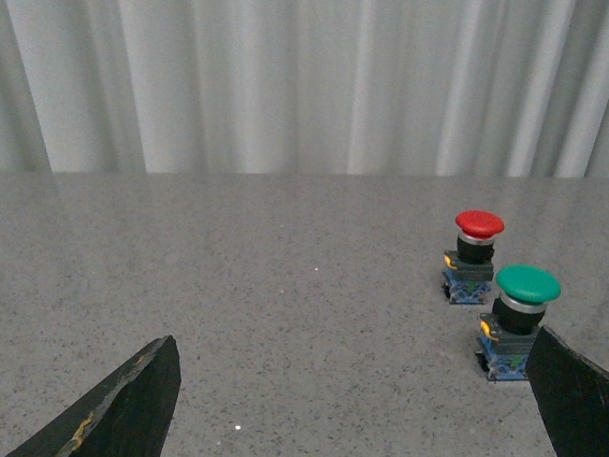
> Would the green button go between two walls 18 millimetres apart? (Y/N)
N.
> How far away from the viewer does the green button sit?
268 millimetres.
